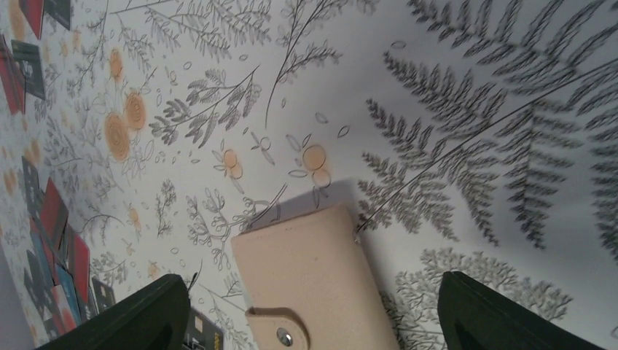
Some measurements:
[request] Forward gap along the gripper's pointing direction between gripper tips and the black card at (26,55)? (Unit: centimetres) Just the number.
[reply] 27.6
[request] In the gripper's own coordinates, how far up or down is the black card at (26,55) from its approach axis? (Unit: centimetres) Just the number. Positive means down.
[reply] -4.8
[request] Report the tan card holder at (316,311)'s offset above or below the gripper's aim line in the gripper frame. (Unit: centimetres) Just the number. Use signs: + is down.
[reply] 4.1
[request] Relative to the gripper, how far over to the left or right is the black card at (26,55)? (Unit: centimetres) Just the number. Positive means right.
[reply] -31.3
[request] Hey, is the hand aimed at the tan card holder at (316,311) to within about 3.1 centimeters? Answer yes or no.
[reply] No.
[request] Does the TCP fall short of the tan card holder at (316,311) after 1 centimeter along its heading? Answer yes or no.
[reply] Yes.
